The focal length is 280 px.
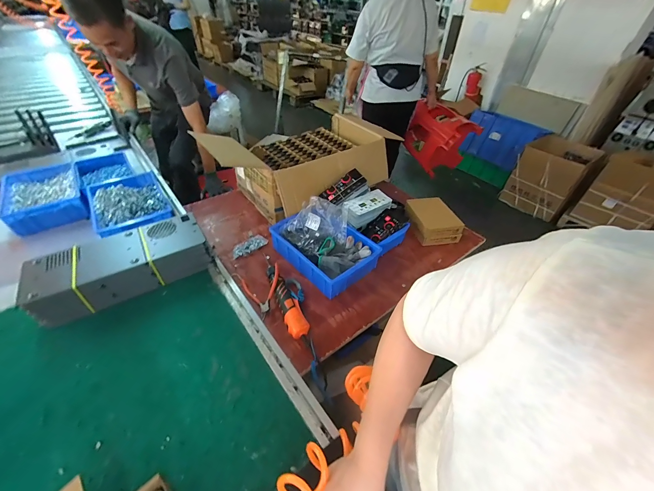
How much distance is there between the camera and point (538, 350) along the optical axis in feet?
0.56

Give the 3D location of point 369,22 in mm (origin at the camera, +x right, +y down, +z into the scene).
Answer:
(231, -1205, 1537)

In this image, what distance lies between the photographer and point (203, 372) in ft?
1.93

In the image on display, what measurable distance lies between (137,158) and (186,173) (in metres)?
0.35

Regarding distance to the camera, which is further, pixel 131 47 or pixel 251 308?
pixel 131 47

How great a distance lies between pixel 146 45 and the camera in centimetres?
116.2

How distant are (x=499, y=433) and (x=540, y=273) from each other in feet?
0.37

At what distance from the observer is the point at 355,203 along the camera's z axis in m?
0.89

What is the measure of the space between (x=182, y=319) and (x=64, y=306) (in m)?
0.25

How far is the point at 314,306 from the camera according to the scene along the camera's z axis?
74.9cm

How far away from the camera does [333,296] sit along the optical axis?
763 millimetres

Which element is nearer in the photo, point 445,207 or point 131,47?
point 445,207

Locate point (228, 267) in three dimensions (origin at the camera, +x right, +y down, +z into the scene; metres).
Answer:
(-0.290, 0.065, 0.842)

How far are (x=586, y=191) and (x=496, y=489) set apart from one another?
2591 millimetres

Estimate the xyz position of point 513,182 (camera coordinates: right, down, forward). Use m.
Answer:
(1.507, -0.509, 2.299)

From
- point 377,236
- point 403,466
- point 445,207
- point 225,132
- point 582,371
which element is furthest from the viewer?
point 225,132

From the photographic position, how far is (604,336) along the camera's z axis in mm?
149

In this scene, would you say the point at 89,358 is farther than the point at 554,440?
Yes

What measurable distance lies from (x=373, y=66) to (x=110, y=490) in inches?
78.39

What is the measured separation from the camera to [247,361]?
2.008 ft

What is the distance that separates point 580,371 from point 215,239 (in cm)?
94.1

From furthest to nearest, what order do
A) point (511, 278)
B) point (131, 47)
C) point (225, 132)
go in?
point (225, 132) > point (131, 47) > point (511, 278)

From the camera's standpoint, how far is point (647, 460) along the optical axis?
0.13 m
